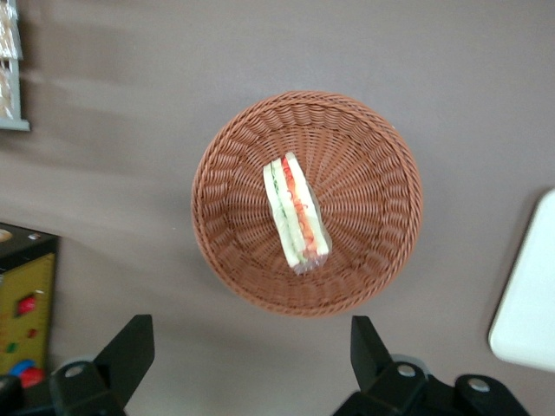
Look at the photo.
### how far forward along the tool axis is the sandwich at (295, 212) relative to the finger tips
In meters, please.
0.233 meters

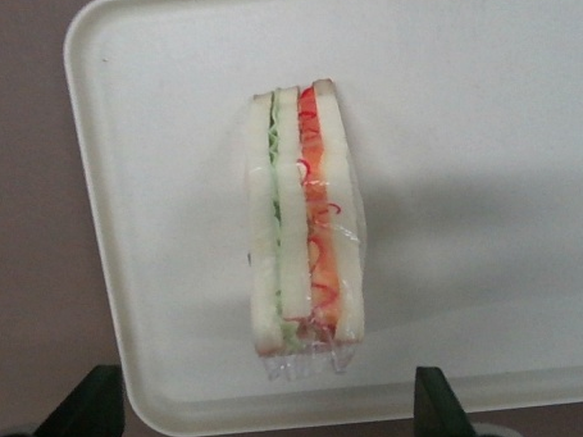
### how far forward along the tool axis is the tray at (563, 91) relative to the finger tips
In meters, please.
0.132 meters

